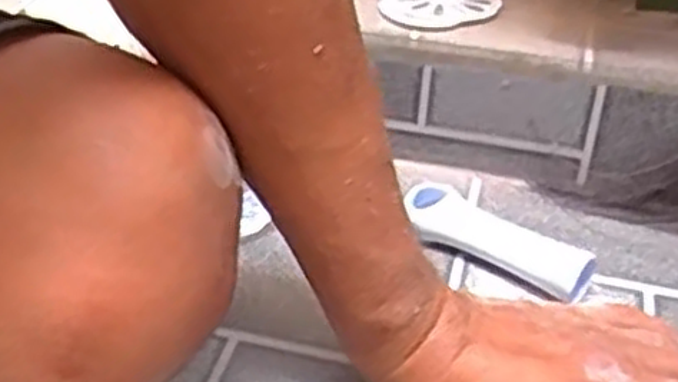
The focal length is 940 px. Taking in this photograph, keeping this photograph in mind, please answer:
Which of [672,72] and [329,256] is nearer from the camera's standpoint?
[329,256]

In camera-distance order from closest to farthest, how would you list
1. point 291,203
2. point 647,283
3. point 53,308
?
point 53,308 → point 291,203 → point 647,283

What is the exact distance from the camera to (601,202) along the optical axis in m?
0.581

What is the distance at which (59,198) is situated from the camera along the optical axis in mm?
305

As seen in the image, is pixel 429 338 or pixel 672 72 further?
pixel 672 72

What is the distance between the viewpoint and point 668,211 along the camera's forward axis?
561 millimetres

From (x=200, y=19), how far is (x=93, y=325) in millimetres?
110

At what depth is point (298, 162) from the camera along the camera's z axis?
1.172ft

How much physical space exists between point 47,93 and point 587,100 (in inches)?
13.23

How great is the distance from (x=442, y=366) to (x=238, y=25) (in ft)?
0.562

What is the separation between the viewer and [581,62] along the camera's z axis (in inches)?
21.51

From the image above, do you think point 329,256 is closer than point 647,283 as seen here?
Yes

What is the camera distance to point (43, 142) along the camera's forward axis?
311 mm

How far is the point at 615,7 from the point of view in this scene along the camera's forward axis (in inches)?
24.00

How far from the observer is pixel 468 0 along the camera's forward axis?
0.605 metres

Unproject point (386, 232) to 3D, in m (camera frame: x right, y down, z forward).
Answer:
(0.019, 0.017, 0.389)

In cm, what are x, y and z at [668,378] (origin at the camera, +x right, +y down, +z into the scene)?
(13.9, 7.9, 40.8)

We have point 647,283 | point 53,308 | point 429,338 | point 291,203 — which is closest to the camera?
point 53,308

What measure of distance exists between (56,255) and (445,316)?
7.03 inches

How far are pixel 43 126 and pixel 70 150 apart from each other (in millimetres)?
14

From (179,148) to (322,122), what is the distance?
5.9cm

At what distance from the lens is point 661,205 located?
564 millimetres

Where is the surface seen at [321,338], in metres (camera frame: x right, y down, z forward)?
(-0.009, 0.074, 0.476)
